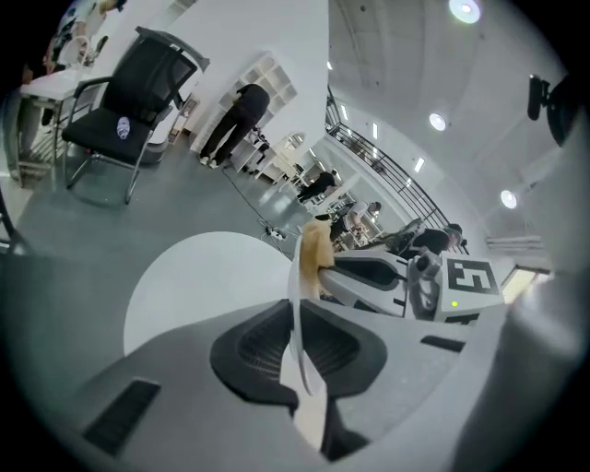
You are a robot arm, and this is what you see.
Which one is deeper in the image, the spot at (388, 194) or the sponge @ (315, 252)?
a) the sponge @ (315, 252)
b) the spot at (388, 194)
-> b
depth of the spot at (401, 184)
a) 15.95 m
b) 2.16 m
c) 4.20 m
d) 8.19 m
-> c
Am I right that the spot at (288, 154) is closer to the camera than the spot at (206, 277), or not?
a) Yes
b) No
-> b
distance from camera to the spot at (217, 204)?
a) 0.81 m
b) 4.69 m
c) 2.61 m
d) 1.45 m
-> d
